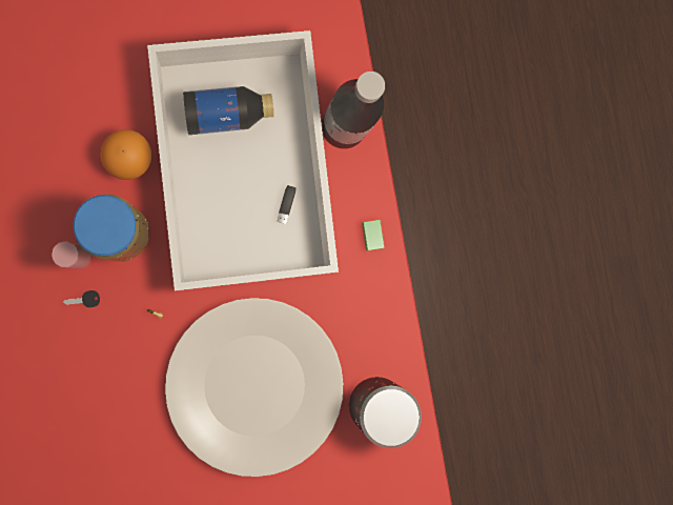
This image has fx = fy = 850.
**Question:** Let me know the depth of the bottle at (353, 110).
**Answer:** The bottle at (353, 110) sits about 0.96 metres away.

**Question:** the cylinder at (70, 256) further than 0.4 metres from cam
**Answer:** Yes

**Question:** What's the distance between the block at (372, 235) and the jar at (110, 228)?
**Answer:** Somewhere around 0.34 metres.

**Question:** What's the depth of pixel (432, 369) in this frame?
**Answer:** It's 2.09 metres away.

